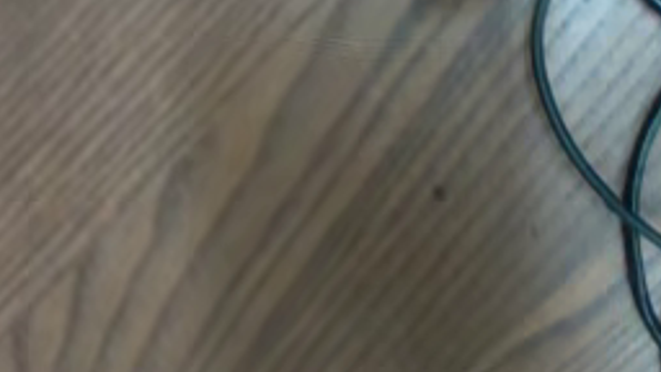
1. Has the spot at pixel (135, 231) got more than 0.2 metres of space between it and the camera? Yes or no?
yes
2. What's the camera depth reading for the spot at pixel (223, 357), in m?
It's 0.307 metres away.
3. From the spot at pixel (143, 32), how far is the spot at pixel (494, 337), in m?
0.152 metres
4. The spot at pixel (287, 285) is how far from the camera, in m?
Depth: 0.296 metres.
